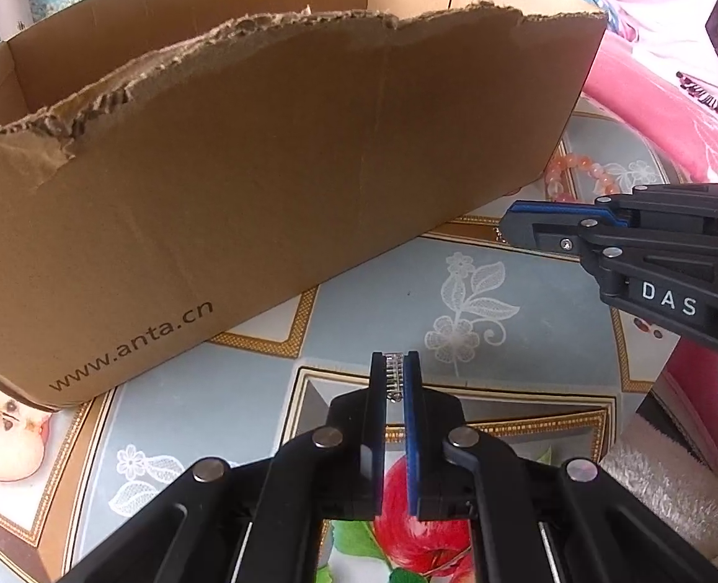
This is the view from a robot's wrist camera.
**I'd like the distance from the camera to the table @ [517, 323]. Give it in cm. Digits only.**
16

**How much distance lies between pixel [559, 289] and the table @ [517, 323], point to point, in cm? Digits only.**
3

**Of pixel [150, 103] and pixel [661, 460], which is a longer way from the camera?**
pixel [661, 460]

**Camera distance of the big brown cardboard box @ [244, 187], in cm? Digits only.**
10

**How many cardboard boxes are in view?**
Just one

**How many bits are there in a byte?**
Eight bits

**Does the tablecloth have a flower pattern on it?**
Yes, there are white flowers printed on the tablecloth.

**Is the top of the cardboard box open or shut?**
Open

